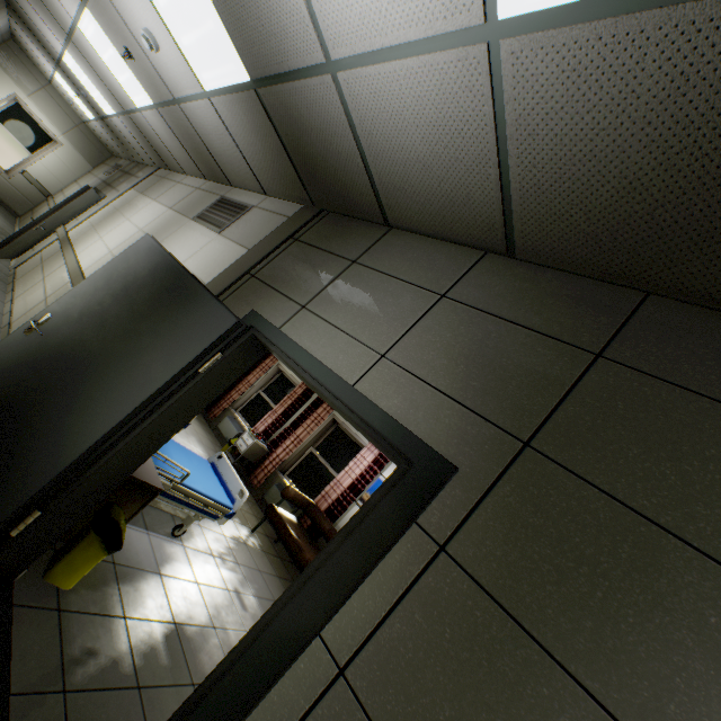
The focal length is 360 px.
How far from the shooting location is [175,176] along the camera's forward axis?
632cm

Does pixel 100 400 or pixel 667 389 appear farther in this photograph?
pixel 100 400

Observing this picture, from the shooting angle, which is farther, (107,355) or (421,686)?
(107,355)

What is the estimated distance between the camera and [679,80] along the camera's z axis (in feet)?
3.30

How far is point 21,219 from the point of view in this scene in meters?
10.3

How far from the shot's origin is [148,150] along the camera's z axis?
6.80 m

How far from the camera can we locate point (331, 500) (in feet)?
22.2

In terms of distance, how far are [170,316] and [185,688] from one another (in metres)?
2.66

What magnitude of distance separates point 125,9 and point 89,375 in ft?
11.0

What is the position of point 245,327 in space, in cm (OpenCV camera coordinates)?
(-79, -23, 248)

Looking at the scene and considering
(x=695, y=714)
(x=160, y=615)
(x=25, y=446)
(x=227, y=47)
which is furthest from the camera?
(x=160, y=615)

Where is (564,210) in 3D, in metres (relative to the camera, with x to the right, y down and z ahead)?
(0.87, -0.64, 1.53)

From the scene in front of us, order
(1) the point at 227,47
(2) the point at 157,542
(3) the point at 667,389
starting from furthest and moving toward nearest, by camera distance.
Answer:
(2) the point at 157,542, (1) the point at 227,47, (3) the point at 667,389

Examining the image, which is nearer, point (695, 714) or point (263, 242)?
point (695, 714)

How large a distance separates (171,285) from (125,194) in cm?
590

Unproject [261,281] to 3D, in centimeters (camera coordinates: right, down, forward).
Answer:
(-78, -63, 287)

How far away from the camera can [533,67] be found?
124cm

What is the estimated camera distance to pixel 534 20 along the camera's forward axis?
3.81 feet

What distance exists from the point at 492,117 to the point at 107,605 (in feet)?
12.5

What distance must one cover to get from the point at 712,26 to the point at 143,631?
4.17m

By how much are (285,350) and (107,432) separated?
1.21 metres

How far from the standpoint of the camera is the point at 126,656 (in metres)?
2.41

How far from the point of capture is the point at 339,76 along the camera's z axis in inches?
75.8
